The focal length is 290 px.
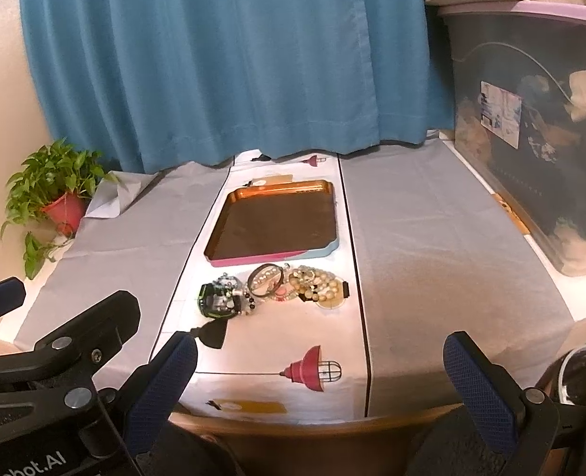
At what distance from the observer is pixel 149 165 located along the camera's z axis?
0.854 metres

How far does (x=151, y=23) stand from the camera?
60.7 centimetres

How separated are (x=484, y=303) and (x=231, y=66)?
815 millimetres

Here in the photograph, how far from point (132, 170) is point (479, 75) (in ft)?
3.368

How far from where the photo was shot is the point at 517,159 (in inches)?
17.05

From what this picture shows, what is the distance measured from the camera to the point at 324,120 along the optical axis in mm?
727

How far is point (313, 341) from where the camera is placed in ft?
1.223

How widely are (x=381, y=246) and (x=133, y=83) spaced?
0.800 metres

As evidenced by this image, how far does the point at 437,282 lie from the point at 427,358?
13.4 cm

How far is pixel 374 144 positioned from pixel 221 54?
500 mm

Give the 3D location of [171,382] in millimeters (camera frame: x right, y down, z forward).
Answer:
(-45, 51, 90)

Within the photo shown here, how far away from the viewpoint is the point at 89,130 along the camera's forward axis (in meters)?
0.757

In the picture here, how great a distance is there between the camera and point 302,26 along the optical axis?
57.9 centimetres

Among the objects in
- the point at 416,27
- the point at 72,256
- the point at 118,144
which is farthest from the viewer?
the point at 118,144

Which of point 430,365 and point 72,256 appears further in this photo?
point 72,256

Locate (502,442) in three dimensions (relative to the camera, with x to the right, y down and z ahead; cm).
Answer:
(6.1, 6.1, 5.4)

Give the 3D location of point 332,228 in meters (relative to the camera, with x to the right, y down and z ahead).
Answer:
(0.074, -0.019, 0.551)

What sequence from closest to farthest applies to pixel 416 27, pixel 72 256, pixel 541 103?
pixel 541 103 < pixel 416 27 < pixel 72 256

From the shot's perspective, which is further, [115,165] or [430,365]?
[115,165]

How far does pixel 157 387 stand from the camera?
8.1 centimetres

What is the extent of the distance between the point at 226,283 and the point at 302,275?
0.432 feet

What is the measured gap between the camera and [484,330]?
12.77 inches

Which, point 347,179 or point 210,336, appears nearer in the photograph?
point 210,336
